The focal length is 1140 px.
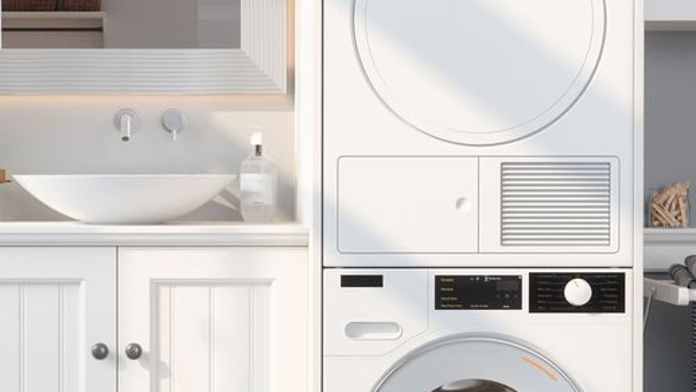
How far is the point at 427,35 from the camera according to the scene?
221 cm

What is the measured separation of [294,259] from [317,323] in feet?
0.47

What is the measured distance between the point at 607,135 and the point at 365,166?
46cm

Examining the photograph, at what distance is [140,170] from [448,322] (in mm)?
838

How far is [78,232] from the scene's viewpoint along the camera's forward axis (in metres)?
2.20

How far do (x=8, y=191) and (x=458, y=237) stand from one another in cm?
107

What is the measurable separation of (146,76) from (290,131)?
0.37 metres

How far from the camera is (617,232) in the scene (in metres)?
2.28

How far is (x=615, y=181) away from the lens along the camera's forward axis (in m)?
2.27

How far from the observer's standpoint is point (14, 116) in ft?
8.47

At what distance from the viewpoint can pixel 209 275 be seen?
2.25 meters

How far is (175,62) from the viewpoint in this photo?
2606 mm

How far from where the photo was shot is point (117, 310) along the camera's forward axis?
2.23 meters

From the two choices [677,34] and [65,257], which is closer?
[65,257]

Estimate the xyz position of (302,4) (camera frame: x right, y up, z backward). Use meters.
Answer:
(-0.10, 0.40, -2.38)

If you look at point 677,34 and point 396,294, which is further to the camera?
point 677,34

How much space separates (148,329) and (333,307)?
367 millimetres

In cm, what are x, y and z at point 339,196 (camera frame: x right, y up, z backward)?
(-2, 0, -221)

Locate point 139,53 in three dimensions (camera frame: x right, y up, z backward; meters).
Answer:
(-0.48, 0.33, -2.59)

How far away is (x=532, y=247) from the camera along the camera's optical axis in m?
2.25

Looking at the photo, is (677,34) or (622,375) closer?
(622,375)
